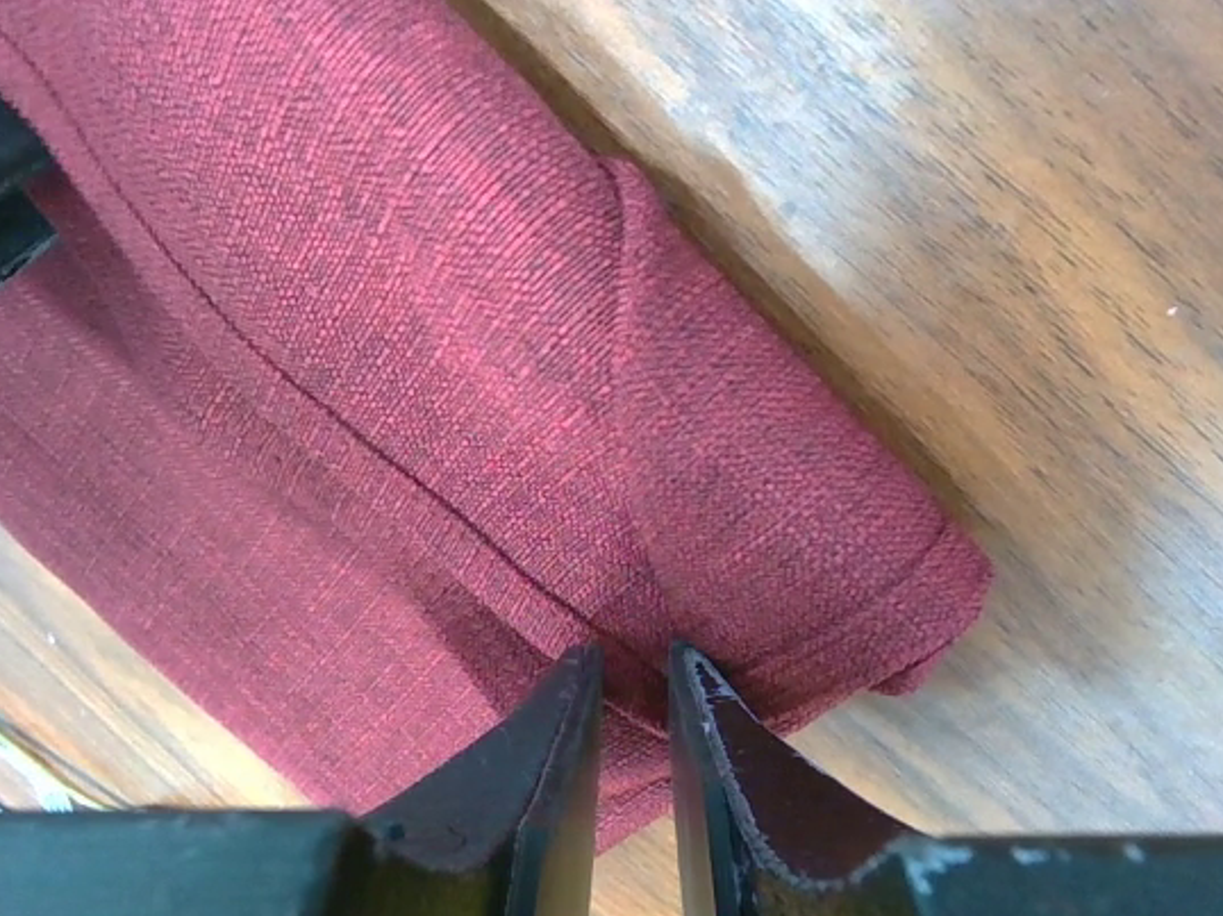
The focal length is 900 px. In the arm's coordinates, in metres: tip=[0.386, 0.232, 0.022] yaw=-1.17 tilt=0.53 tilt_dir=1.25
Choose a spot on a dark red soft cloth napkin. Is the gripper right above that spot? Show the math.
Dark red soft cloth napkin: pixel (373, 398)
Where the gripper would land: (632, 662)
Error right in the picture: about -0.042 m
Error up in the picture: about 0.041 m
Picture right, in the arm's axes = (cos(yaw), sin(yaw)) = (cos(-1.17), sin(-1.17)) = (0.390, -0.921)
Picture up, in the arm's axes = (-sin(yaw), cos(yaw)) = (0.921, 0.390)
Move = error right * picture right + error up * picture up = -0.042 * (0.390, -0.921) + 0.041 * (0.921, 0.390) = (0.021, 0.055) m
Goal = tip + move = (0.386, 0.232) + (0.021, 0.055) = (0.407, 0.287) m
Length of the move = sqrt(0.021^2 + 0.055^2) = 0.059 m
Lined up (within 0.02 m)? 0.059 >= 0.02, so no
